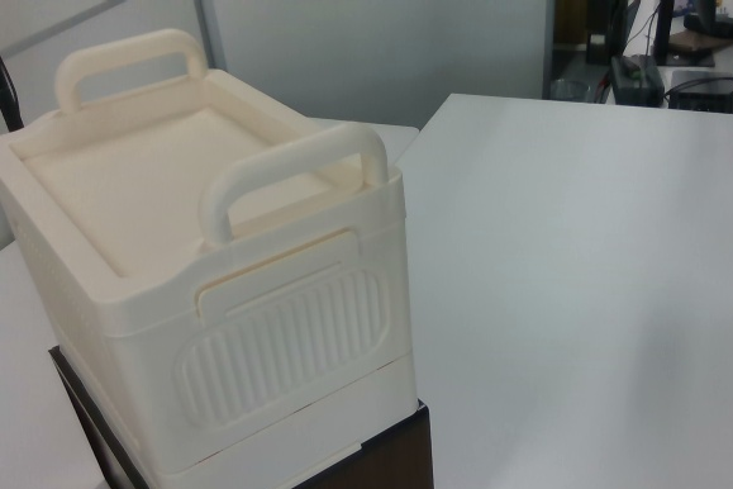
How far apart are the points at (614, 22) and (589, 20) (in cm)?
12.2
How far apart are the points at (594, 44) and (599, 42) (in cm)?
0.7
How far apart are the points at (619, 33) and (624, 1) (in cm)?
4.5
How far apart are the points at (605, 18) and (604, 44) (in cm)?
4.6
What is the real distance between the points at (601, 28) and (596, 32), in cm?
0.8
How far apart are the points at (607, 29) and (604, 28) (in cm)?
0.7
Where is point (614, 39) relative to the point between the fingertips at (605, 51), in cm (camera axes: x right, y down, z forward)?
2.0, -2.5, 3.0
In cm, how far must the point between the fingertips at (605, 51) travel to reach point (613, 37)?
4.4
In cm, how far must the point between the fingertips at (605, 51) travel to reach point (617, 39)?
4.4
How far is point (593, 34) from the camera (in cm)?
94.6
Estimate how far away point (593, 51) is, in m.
0.960
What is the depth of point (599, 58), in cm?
96.2
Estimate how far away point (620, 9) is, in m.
1.015
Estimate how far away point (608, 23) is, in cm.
93.8
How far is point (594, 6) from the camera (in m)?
0.915
